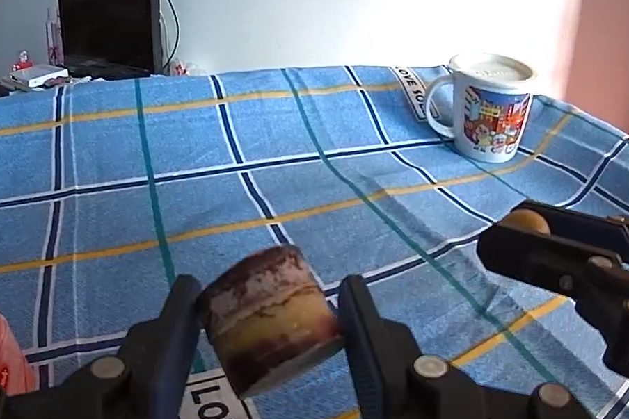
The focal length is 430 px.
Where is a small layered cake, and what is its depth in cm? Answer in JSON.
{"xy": [267, 319], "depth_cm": 9.5}
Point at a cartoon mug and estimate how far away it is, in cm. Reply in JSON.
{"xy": [491, 101], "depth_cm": 36.9}
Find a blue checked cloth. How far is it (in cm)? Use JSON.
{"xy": [66, 203], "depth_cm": 30.7}
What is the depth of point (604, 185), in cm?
32.4
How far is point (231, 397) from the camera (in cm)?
17.5
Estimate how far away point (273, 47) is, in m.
1.421
